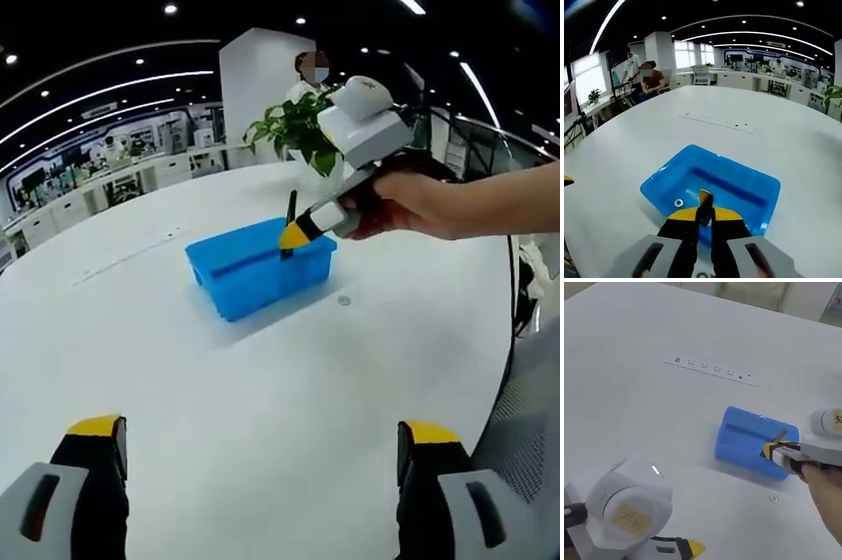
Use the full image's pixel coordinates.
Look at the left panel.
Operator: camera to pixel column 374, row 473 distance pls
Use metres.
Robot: 0.136 m
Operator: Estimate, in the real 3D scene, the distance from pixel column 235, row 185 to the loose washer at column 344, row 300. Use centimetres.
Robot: 64.5 cm
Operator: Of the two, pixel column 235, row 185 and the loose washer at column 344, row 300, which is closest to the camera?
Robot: the loose washer at column 344, row 300
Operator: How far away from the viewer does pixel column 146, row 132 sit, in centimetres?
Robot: 393.1 cm
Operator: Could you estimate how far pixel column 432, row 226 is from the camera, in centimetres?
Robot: 19.1 cm
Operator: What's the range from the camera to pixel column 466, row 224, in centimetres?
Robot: 15.8 cm
